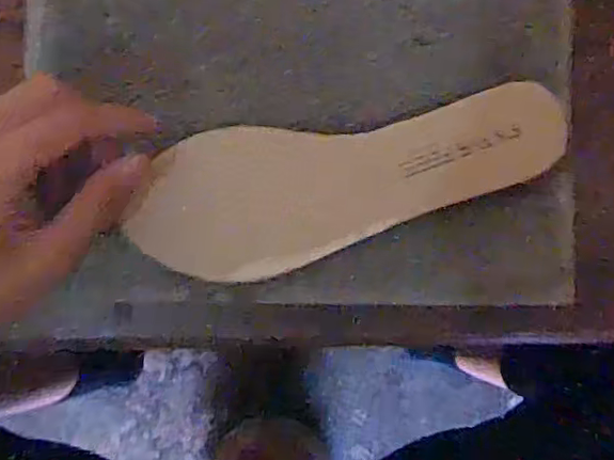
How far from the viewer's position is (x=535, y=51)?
0.33 meters

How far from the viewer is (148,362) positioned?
76.5 centimetres

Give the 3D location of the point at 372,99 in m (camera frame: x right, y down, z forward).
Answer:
(0.037, -0.073, 0.336)

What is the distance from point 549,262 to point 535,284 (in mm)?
15

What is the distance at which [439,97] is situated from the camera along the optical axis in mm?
332

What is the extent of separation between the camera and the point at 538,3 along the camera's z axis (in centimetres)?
32.7

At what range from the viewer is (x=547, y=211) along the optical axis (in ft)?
1.11

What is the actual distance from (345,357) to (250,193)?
478mm

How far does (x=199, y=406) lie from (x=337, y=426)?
0.543ft

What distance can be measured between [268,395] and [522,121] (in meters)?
0.54

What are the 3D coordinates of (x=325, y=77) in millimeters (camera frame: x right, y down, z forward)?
(11, -85, 336)

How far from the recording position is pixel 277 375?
78.1 centimetres

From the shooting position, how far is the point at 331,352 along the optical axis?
30.46 inches

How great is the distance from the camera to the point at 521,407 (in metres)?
0.49

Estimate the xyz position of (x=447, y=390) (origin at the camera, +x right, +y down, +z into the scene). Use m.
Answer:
(0.173, 0.188, 0.775)

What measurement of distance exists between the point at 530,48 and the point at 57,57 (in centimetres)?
25.4

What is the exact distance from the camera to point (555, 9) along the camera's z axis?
0.33m

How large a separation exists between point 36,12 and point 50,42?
1.7 cm
